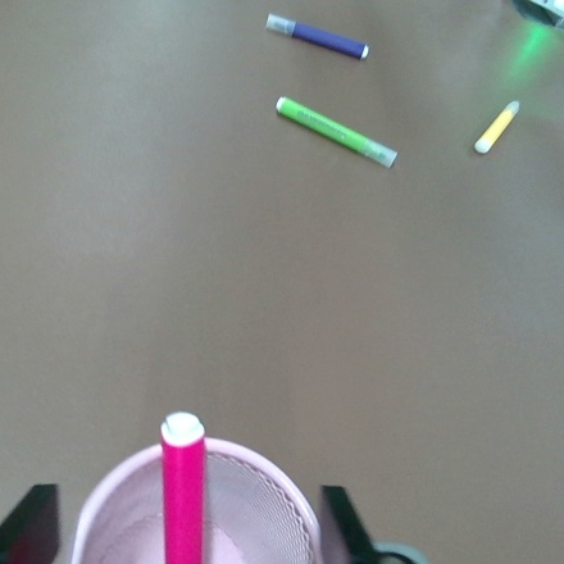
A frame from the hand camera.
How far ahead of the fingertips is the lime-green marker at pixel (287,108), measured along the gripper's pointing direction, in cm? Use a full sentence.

The remaining forward travel before the fingers are even with the lime-green marker at pixel (287,108) is 36 centimetres.

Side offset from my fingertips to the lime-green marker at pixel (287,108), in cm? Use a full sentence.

The side offset from the fingertips to the lime-green marker at pixel (287,108) works out to 8 centimetres to the right.

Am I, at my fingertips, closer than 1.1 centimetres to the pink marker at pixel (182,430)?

no

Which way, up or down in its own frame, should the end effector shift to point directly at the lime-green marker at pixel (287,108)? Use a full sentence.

In the gripper's own frame, the vertical direction toward the lime-green marker at pixel (287,108) is up.

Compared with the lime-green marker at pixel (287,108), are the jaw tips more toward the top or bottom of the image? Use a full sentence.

The jaw tips are closer to the bottom edge than the lime-green marker at pixel (287,108).

